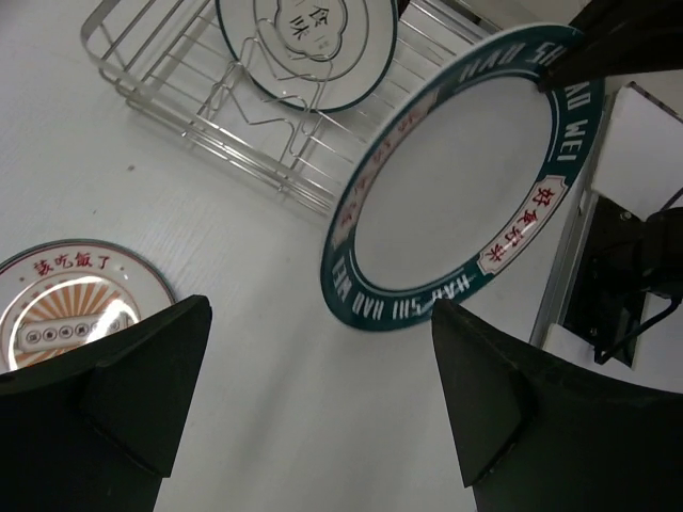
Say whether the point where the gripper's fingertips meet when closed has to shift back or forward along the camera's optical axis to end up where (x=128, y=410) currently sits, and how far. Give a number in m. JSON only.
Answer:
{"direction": "back", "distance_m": 0.055}

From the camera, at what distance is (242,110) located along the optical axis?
1.515ft

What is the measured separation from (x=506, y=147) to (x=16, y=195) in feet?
1.374

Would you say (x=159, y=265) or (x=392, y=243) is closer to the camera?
(x=392, y=243)

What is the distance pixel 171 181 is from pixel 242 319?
0.158 meters

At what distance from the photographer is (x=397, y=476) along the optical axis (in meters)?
0.425

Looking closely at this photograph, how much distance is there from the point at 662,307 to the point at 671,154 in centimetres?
24.2

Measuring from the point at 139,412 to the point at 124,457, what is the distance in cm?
1.0

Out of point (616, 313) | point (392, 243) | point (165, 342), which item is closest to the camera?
point (165, 342)

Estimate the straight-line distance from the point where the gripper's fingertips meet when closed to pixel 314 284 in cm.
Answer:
29.4

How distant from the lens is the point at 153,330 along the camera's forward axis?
4.28 inches

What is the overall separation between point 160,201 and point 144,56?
6.43 inches

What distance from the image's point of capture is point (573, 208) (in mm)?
558

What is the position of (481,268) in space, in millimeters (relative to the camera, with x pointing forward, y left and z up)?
(284, -101, -6)

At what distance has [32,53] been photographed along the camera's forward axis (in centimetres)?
41.3

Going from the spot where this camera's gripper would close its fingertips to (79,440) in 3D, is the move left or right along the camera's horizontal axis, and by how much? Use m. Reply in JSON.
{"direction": "left", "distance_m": 0.042}

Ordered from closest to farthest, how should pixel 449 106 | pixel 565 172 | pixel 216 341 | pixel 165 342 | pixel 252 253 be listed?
pixel 165 342 < pixel 449 106 < pixel 565 172 < pixel 216 341 < pixel 252 253

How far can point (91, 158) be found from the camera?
409 mm

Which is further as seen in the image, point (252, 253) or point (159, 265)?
point (252, 253)

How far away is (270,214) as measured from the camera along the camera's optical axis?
44.6 cm

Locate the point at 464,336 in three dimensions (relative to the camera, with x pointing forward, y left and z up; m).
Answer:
(0.109, -0.034, -0.020)

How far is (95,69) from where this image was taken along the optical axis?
16.79 inches

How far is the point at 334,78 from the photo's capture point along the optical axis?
0.429 m

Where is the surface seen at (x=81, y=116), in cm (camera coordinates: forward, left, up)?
(41.4, 25.2, 14.3)

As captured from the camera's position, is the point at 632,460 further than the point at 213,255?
No

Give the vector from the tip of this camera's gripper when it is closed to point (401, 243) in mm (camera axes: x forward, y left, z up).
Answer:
(87, -44, 26)

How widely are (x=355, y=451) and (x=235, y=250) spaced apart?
0.778 feet
